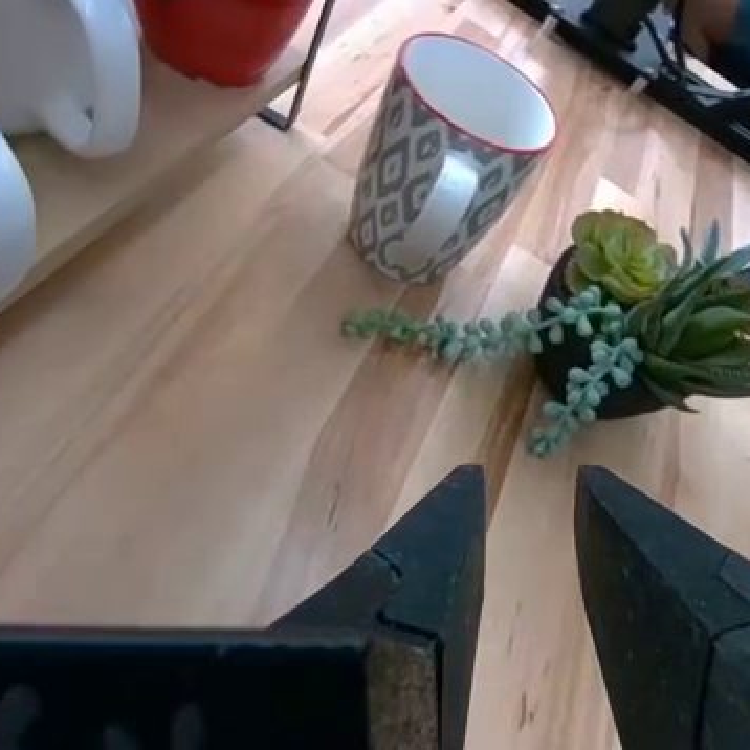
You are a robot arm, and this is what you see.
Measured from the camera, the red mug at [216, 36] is 30.9 cm away.
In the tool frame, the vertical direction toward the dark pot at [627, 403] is down.
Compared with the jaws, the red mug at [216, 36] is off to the left.
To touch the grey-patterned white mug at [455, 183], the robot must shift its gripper 2.0 cm left, 3.5 cm up and 20.5 cm forward.
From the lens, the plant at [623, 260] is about 34.4 cm away.
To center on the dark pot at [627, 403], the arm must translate right.
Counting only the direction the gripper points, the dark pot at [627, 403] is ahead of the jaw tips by 21.7 cm.
